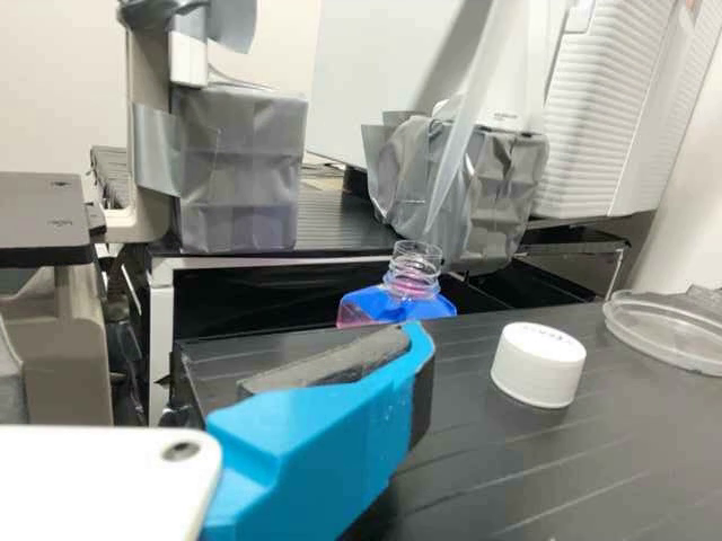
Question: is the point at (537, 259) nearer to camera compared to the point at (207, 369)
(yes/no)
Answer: no

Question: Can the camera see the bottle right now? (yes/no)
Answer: yes

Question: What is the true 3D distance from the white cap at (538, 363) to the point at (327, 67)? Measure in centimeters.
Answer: Somewhere around 55.2 cm.

